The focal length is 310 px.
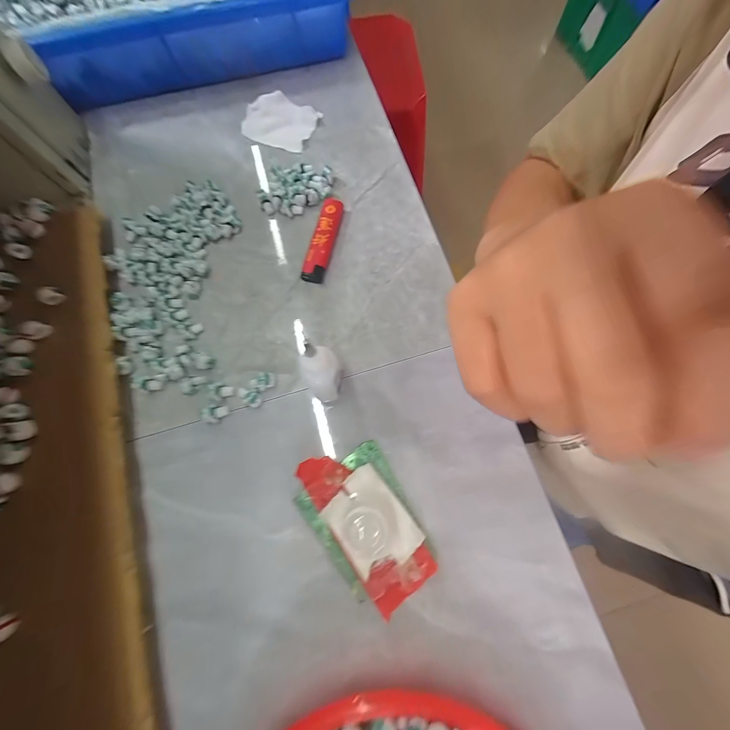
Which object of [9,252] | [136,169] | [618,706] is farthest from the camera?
[136,169]

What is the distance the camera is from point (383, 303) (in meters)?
0.259

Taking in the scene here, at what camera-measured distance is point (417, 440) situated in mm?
230

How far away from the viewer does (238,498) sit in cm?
22.2

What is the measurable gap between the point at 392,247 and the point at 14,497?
1.093ft

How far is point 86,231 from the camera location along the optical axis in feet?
0.881

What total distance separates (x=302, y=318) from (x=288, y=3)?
0.283m

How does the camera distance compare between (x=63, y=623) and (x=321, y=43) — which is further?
(x=321, y=43)

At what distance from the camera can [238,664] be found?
0.645ft

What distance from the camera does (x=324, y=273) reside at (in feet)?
0.865

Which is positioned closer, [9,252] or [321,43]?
[9,252]

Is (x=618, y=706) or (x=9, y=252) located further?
(x=9, y=252)

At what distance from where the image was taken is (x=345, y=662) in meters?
0.197

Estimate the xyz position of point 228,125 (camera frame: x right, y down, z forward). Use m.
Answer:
(-0.138, -0.242, 0.316)

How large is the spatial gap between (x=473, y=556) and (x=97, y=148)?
0.495 metres

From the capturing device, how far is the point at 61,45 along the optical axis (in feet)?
0.899

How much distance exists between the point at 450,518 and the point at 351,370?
4.99 inches

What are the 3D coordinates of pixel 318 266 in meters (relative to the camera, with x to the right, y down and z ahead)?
(-0.038, -0.082, 0.260)

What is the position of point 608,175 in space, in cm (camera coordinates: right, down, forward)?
(17.1, -13.3, 22.1)

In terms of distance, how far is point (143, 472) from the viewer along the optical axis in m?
0.229

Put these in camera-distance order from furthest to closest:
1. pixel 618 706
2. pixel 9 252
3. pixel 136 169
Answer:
pixel 136 169
pixel 9 252
pixel 618 706

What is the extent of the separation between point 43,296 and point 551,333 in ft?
1.127

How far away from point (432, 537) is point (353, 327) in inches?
6.40
